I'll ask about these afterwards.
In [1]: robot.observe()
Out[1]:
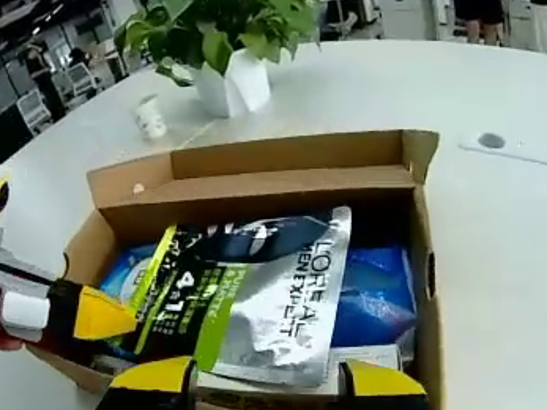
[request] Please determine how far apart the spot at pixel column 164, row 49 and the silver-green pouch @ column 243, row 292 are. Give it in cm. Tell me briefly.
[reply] Straight line: 49.3 cm.
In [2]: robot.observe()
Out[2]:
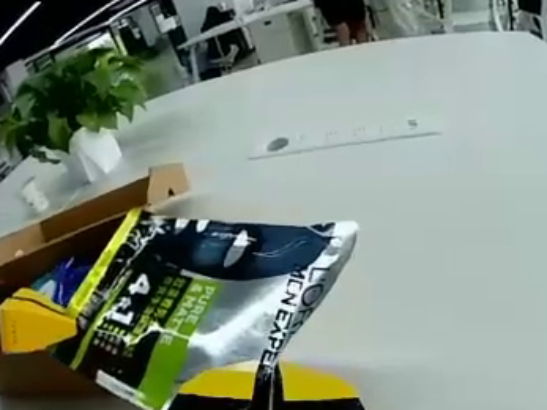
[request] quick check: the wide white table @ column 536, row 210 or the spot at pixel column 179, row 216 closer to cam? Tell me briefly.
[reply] The closer one is the wide white table @ column 536, row 210.
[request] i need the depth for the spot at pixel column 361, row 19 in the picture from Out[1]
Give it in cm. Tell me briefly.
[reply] About 403.3 cm.
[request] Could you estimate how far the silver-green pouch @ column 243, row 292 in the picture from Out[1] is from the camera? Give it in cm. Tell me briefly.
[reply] 20.2 cm from the camera.
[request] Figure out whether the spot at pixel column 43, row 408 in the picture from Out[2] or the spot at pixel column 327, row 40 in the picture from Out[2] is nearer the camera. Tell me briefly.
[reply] the spot at pixel column 43, row 408 in the picture from Out[2]
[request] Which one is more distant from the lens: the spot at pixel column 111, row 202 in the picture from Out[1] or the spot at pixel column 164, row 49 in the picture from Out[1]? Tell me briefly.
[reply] That's the spot at pixel column 164, row 49 in the picture from Out[1].
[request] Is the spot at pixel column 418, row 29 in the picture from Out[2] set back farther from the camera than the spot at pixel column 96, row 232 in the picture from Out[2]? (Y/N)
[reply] Y
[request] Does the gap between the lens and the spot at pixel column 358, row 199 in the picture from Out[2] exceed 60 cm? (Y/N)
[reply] N
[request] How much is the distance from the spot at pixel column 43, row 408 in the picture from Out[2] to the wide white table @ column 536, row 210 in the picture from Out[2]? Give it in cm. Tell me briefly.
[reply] The distance is about 55.2 cm.
